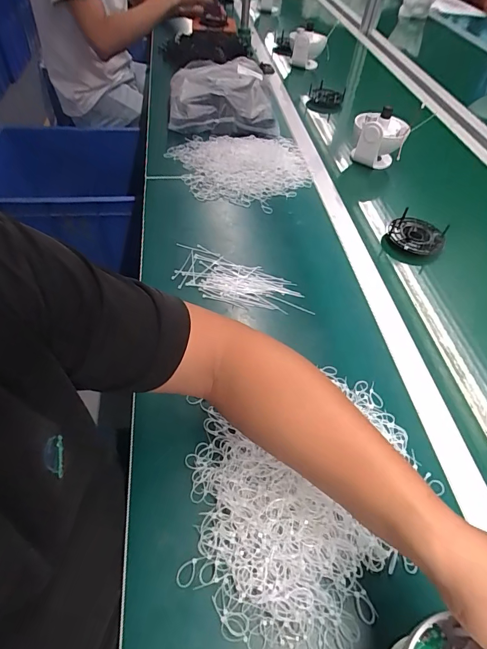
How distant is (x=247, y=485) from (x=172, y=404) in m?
0.14

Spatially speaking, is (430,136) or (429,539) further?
(430,136)

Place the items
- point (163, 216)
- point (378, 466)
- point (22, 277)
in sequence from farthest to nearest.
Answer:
1. point (163, 216)
2. point (378, 466)
3. point (22, 277)

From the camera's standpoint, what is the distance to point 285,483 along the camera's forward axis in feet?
1.28

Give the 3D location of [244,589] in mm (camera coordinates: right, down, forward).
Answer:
(0, 237, 346)

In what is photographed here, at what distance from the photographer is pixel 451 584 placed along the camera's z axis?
246 millimetres

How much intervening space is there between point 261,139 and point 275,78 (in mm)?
432

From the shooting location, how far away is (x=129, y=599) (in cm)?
34.6

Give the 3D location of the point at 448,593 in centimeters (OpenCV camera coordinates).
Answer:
(13.2, 17.4, 25.1)

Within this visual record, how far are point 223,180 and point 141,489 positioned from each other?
0.60 meters

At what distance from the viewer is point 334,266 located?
0.65m

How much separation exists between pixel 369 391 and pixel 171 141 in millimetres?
709

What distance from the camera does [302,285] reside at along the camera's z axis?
24.15 inches

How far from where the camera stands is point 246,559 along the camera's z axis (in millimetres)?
357

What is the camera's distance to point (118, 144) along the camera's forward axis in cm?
126.7

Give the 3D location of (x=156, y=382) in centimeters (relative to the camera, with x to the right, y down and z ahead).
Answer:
(-7.1, 4.8, 31.4)

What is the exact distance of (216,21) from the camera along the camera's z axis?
1.18 meters

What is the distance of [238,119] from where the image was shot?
895 millimetres

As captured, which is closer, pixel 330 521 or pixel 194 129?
pixel 330 521

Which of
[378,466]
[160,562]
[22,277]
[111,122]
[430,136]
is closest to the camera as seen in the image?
[22,277]

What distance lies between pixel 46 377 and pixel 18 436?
3.8cm

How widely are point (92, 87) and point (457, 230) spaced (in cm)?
119.3
